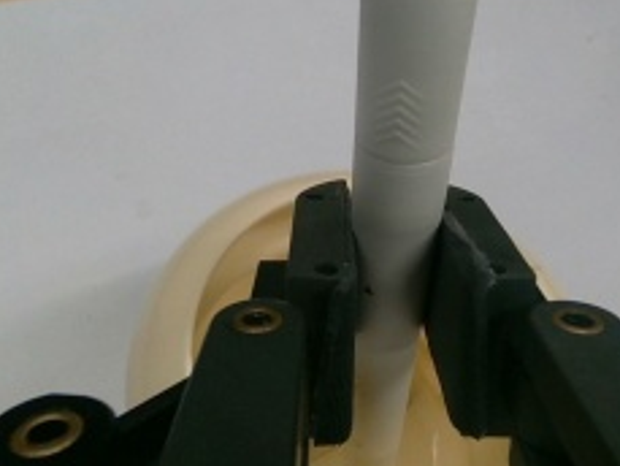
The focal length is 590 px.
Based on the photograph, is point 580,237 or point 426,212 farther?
point 580,237

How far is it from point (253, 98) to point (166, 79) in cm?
4.2

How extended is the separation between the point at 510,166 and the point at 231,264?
0.20m

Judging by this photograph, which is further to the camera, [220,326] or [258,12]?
[258,12]

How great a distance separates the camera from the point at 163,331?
10.7cm

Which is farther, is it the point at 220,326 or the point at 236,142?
the point at 236,142

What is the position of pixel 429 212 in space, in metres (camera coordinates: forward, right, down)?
(0.092, 0.019, -0.003)

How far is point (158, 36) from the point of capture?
0.30 meters

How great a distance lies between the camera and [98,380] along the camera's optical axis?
20.5 cm

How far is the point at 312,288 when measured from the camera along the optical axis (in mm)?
82

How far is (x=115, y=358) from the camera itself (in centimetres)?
21.0

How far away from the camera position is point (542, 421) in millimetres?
72

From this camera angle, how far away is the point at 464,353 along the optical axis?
3.30 inches

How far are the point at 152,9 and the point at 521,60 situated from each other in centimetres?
20.7

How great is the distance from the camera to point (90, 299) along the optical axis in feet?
0.72

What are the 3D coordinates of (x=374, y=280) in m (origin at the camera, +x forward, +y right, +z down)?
(0.099, 0.011, 0.008)

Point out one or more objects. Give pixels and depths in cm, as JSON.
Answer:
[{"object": "smooth white cylindrical pen", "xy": [404, 158], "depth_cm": 8.6}]

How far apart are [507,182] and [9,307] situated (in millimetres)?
220
